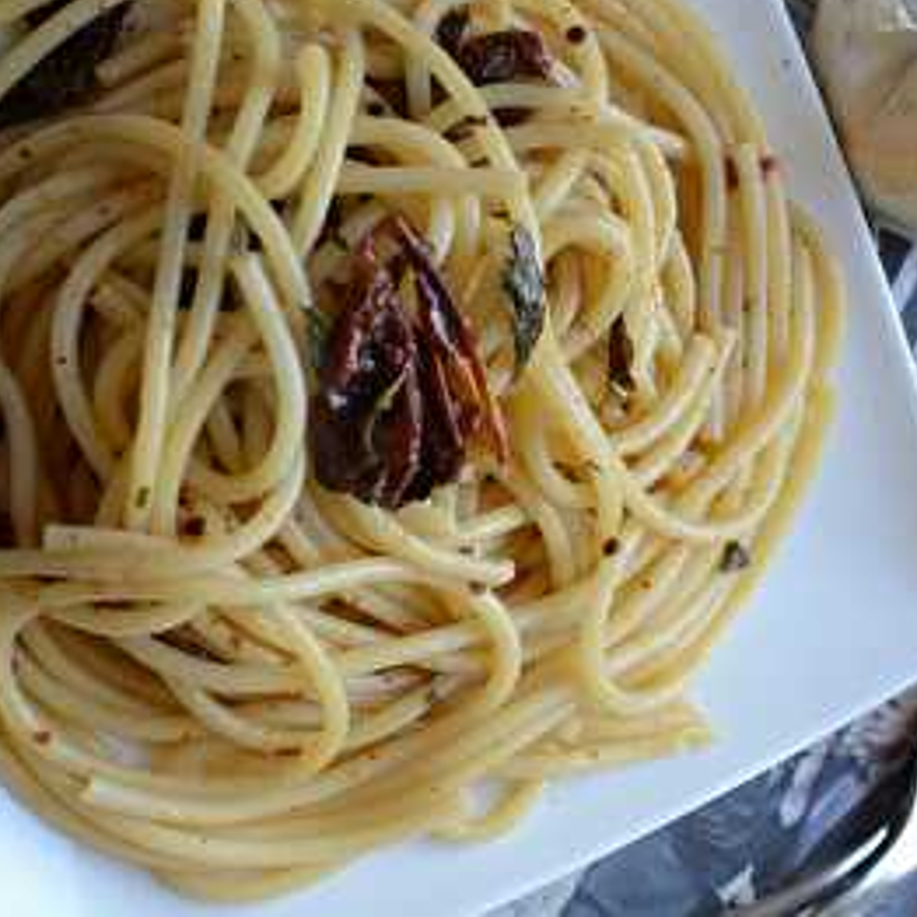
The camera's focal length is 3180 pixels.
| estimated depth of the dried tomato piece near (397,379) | 0.523 metres |
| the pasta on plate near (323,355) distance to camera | 0.531 metres |
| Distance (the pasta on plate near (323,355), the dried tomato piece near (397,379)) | 0.016 metres |
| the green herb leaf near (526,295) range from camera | 0.535 metres |
